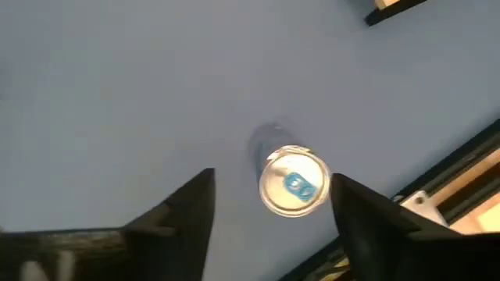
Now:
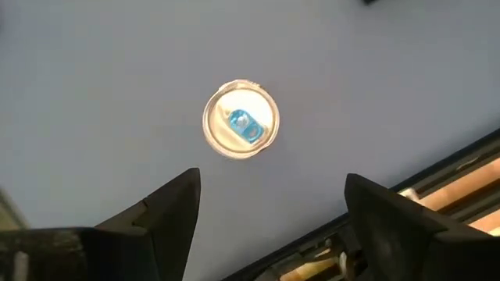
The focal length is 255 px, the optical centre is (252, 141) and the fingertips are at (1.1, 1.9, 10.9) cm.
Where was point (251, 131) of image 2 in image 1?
[305, 191]
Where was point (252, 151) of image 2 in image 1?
[306, 207]
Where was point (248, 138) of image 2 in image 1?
[302, 197]
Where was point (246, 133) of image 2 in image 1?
[301, 193]
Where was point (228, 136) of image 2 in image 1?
[284, 197]
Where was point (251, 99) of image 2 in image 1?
[303, 162]
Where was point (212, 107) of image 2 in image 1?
[267, 173]
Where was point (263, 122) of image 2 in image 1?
[315, 183]
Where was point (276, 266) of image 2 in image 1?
[313, 275]
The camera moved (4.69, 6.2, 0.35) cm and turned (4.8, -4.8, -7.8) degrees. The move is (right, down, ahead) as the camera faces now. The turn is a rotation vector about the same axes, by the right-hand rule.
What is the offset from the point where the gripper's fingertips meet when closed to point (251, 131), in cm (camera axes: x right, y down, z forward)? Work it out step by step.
Same point in image 1: (305, 191)
Lens distortion: small
Corrected for the turn = (305, 191) rotated by (-4.8, 4.8, 7.8) degrees = (320, 223)
Disparity in y = 223 − 131 = 92 px
Pixels from centre = 223 − 141 = 82 px
Depth = (focal length × move down − pixels from centre × move ahead) / disparity = (255 × 6.2 − 82 × 0.35) / 92 = (1581 − 28.7) / 92 = 1552.3 / 92 = 16.9 cm
Right of the camera = (x − centre x) × depth / focal length = (251 − 252) × 16.9 / 255 = -0.1 cm
Down from the camera = (y − centre y) × depth / focal length = (131 − 141) × 16.9 / 255 = -0.7 cm
Offset = (right, down, depth) − fingertips = (-0.1, -0.7, 16.9) − (1.1, 1.9, 10.9) = (-1.2, -2.6, 6.0) cm
Between the fingers? no
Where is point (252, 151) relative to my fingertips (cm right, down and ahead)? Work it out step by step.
Same point in image 1: (306, 207)
Lens distortion: small
Corrected for the turn = (306, 207) rotated by (-4.8, 4.8, 7.8) degrees = (319, 241)
Disparity in y = 241 − 151 = 90 px
Pixels from centre = 241 − 141 = 100 px
Depth = (focal length × move down − pixels from centre × move ahead) / disparity = (255 × 6.2 − 100 × 0.35) / 90 = (1581 − 35) / 90 = 1546 / 90 = 17.2 cm
Right of the camera = (x − centre x) × depth / focal length = (252 − 252) × 17.2 / 255 = 0.0 cm
Down from the camera = (y − centre y) × depth / focal length = (151 − 141) × 17.2 / 255 = 0.7 cm
Offset = (right, down, depth) − fingertips = (0.0, 0.7, 17.2) − (1.1, 1.9, 10.9) = (-1.1, -1.2, 6.3) cm
Between the fingers? no
